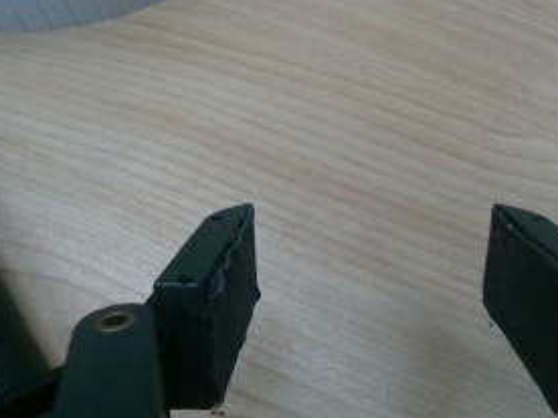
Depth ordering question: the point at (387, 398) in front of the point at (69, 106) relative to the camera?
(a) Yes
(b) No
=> (a)
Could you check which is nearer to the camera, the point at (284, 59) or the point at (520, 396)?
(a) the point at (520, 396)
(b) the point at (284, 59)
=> (a)
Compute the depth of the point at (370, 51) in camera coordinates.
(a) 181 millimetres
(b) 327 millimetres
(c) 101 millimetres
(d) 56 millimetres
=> (a)
